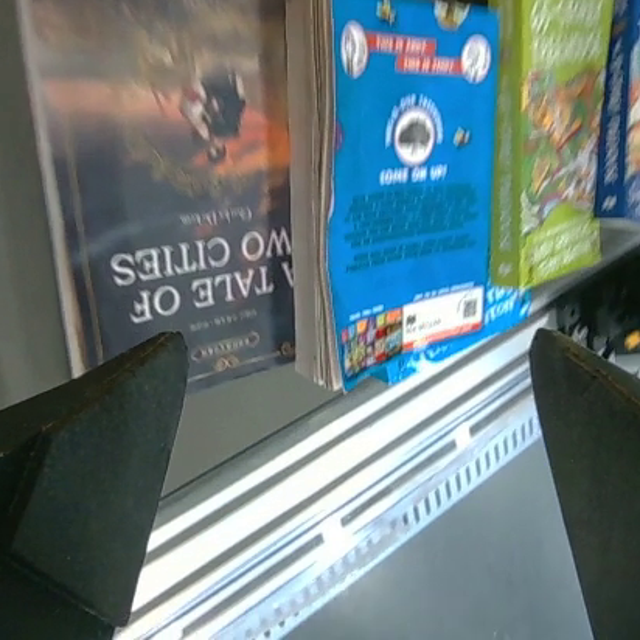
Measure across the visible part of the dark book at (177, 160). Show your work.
Physical size: about 11.8 cm
Opposite edges: (39, 152), (288, 167)
Apparent size = sqrt((288 - 39)^2 + (167 - 152)^2) = 249 px
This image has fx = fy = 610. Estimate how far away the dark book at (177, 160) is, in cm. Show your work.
Depth = focal length * physical size / apparent size = 610 * 11.8 / 249 = 28.9 cm
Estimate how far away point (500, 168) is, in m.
0.371
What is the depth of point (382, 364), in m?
0.346
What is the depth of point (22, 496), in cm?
7.9
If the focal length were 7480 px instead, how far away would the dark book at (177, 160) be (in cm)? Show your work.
Depth = focal length * physical size / apparent size = 7480 * 11.8 / 249 = 354.5 cm
